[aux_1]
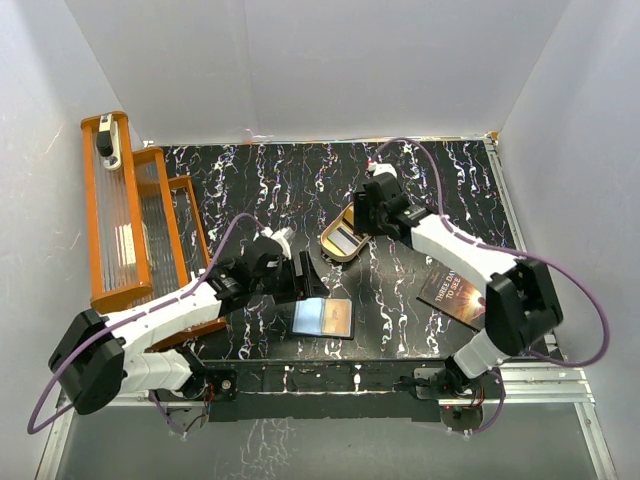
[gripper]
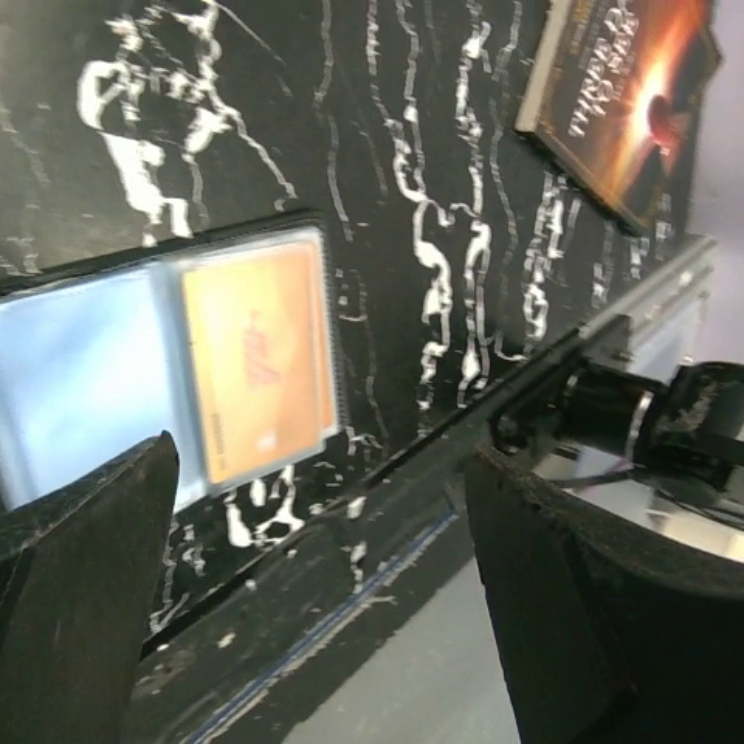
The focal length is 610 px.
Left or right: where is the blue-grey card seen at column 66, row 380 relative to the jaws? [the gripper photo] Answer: left
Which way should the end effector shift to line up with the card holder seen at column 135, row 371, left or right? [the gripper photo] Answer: left
